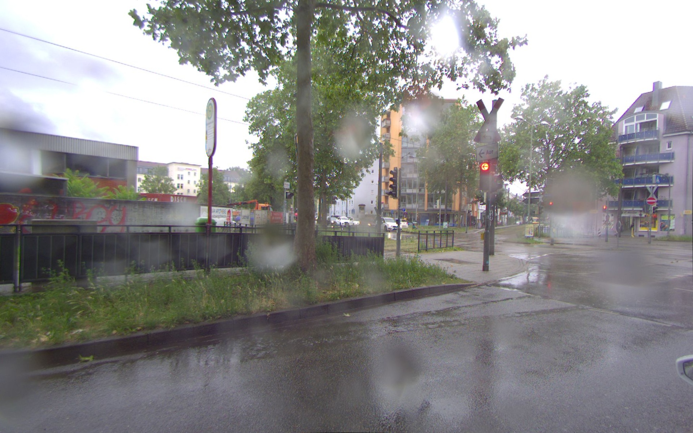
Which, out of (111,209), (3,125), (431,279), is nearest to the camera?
(431,279)

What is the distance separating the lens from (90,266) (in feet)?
19.5

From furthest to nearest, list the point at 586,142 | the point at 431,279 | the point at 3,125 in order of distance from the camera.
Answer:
the point at 586,142 → the point at 3,125 → the point at 431,279

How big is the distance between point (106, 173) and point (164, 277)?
56.7 feet

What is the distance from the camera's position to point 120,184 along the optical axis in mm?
16490

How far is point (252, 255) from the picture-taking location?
6.35 m

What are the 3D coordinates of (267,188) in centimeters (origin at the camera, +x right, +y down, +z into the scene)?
(-1277, -465, 5573)

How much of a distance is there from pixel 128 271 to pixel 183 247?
1.54 metres

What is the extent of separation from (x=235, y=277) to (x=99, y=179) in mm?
17571

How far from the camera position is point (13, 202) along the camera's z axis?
1264 centimetres

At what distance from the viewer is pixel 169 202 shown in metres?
17.9

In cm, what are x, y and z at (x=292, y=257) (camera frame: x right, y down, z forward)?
(-109, 72, 686)

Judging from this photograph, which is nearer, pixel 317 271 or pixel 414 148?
pixel 317 271

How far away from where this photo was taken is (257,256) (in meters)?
6.34

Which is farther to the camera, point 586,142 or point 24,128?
point 586,142

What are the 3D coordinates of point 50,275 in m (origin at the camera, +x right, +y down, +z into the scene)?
(-4.66, 0.85, 5.55)

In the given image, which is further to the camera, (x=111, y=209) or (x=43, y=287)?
(x=111, y=209)

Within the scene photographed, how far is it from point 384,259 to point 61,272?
6.55m

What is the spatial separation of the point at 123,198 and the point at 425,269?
13936 millimetres

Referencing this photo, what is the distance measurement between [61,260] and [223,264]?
2710mm

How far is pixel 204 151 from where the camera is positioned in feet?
24.6

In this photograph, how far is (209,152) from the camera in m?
7.32

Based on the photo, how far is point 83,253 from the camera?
19.5ft
